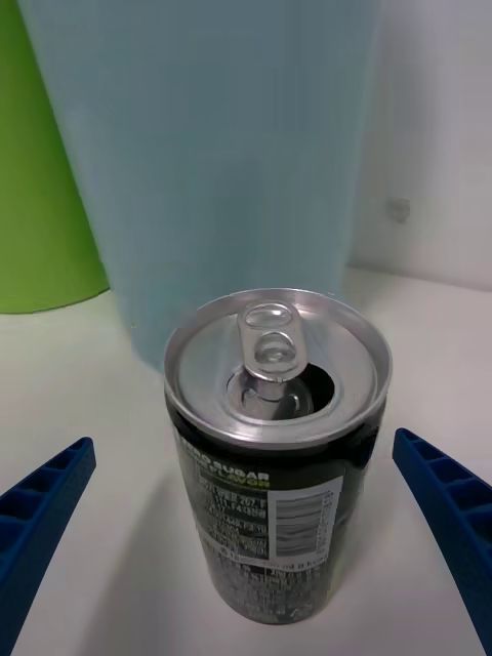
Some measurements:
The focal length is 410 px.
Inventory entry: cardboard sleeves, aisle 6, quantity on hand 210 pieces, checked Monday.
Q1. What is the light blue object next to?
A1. The light blue object is next to a green object, which is on its left.

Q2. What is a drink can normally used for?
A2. It is used to hold a beverage and keep it sealed until someone drinks it.

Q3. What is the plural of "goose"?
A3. The plural of "goose" is "geese".

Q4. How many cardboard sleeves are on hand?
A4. There are 210 pieces on hand.

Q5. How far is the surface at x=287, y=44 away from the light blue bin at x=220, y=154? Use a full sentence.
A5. The 3D distance between the surface at x=287, y=44 and the light blue bin at x=220, y=154 comes to 0.042 m.

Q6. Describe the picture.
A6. An opened dark drink can stands on a pale surface between two blue gripper fingers, with large light blue and green objects behind it.

